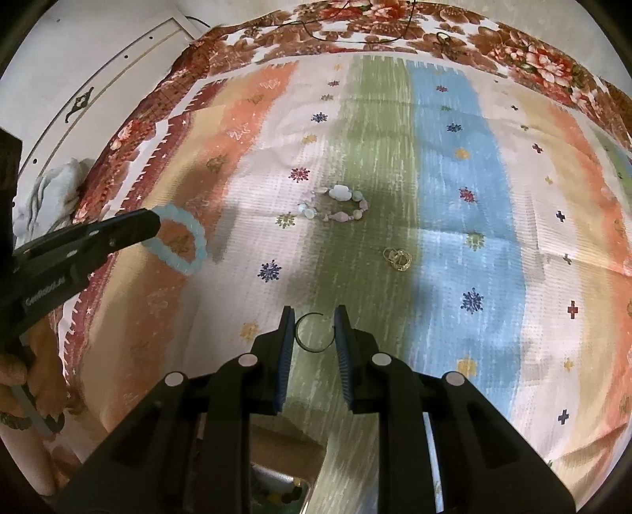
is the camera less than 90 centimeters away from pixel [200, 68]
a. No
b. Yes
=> b
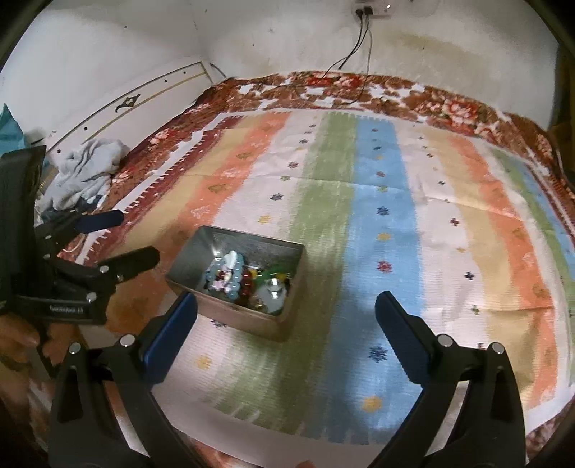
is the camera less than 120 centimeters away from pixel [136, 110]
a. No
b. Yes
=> b
